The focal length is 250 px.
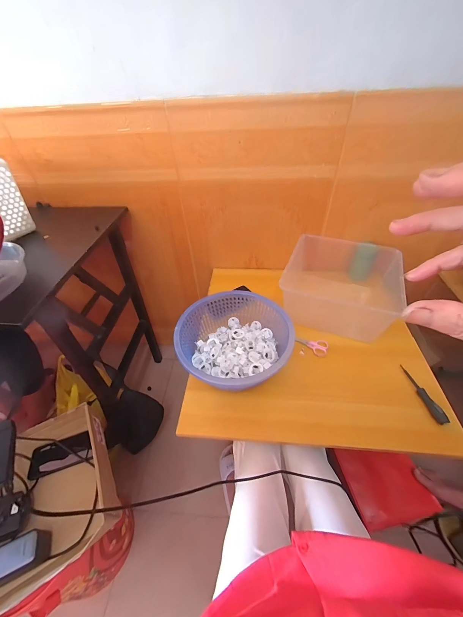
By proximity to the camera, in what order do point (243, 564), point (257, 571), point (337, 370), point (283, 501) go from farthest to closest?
point (337, 370) > point (283, 501) > point (243, 564) > point (257, 571)

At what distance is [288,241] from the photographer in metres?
0.827

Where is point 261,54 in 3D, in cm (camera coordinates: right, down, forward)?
(7.2, -60.6, 59.7)

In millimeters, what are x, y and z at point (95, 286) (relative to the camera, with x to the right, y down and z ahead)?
(-418, -67, 766)

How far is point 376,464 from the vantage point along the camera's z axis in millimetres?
812

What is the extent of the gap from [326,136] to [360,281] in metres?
0.442

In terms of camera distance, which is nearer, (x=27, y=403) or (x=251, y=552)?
(x=251, y=552)

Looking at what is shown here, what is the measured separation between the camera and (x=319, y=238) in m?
0.810

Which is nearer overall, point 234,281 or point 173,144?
point 173,144

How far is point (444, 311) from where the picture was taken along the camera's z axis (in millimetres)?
142

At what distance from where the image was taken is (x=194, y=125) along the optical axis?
63.5 centimetres

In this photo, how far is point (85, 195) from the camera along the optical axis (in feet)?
2.612

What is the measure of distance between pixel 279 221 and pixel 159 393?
912 millimetres

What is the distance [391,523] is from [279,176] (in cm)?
104.4

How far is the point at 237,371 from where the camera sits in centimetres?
56.5

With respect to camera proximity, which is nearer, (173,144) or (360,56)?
(360,56)

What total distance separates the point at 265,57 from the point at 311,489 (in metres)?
0.976

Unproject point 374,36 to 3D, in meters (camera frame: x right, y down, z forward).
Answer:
(0.291, -0.553, 0.508)

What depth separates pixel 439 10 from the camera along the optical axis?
44.7cm

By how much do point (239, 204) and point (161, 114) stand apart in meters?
0.296

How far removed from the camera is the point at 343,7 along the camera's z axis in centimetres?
50.6

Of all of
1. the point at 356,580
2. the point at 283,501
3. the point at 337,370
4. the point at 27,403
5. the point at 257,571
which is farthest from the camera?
the point at 27,403

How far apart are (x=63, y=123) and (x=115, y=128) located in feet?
0.464
